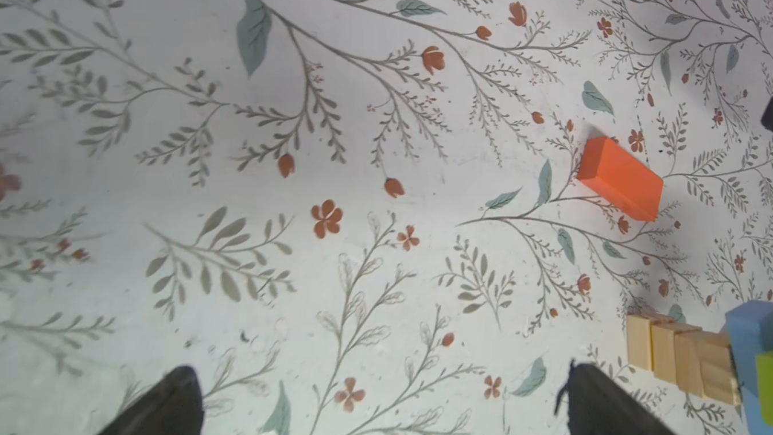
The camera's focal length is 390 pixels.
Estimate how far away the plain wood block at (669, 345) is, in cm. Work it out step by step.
Actual size ≈ 3.4 cm
Opposite edges: (658, 377), (677, 322)
Size in the image = √((677 - 658)² + (377 - 322)²) = 58 px
Depth = focal length · actual size / size in the image = 390 · 3.4 / 58 = 22.9 cm
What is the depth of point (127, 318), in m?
0.157
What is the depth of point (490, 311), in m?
0.222
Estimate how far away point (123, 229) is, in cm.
16.0
